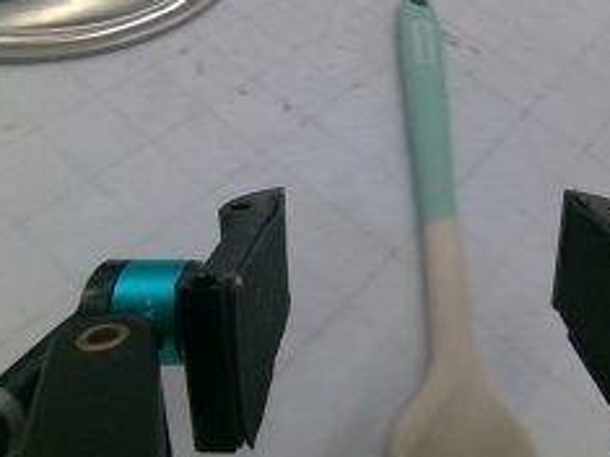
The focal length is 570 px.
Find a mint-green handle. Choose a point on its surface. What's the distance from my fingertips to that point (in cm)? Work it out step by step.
Where the fingertips would meet: at (416, 242), depth ~ 11.4 cm
Mint-green handle: at (419, 29), depth ~ 20.1 cm
Ahead = object depth - fingertip depth = 20.1 - 11.4 = 8.7 cm
Right of the fingertips ~ 0.8 cm
Down from the fingertips ~ -7.0 cm
Straight-line distance = sqrt(ahead**2 + right**2 + down**2) = sqrt(8.7**2 + 0.8**2 + (-7.0)**2) = 11.2 cm
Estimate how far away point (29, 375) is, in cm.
6.4
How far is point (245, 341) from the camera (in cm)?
7.3
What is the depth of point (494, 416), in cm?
12.9
